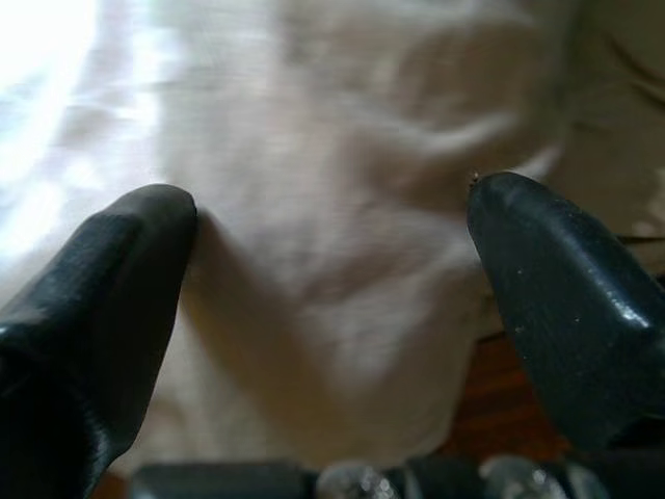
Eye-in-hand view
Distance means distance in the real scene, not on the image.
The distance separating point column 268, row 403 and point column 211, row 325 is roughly 2.5 cm.
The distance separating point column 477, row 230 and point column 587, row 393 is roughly 4.5 cm.
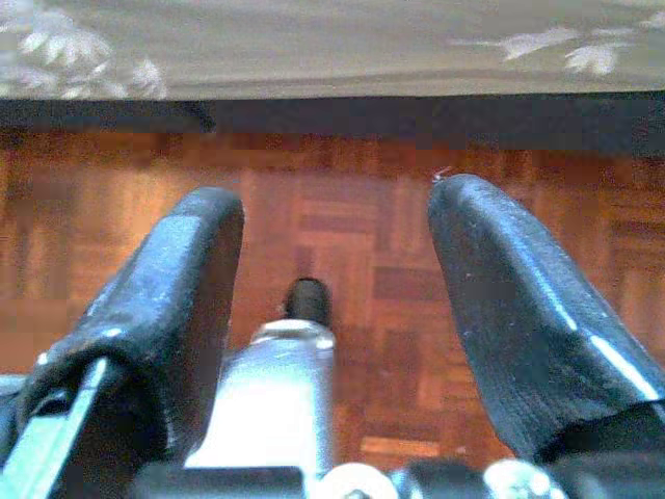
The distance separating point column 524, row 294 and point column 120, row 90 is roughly 51.7 cm.
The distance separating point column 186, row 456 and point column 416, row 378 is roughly 66.3 cm.
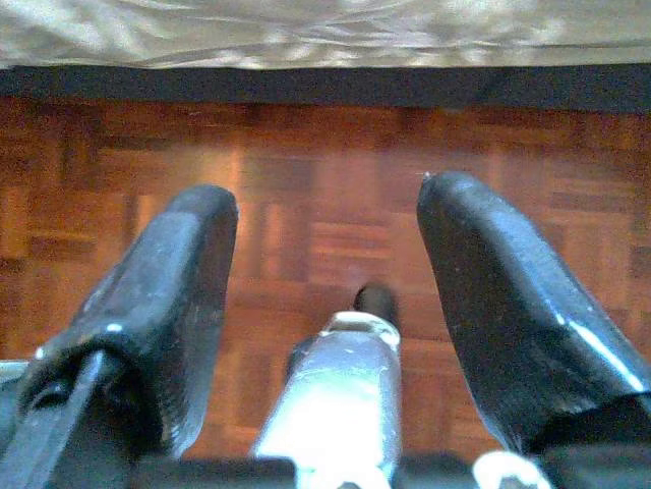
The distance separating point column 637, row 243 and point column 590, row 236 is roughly 7.5 cm.
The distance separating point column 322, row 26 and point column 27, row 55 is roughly 37.0 cm.
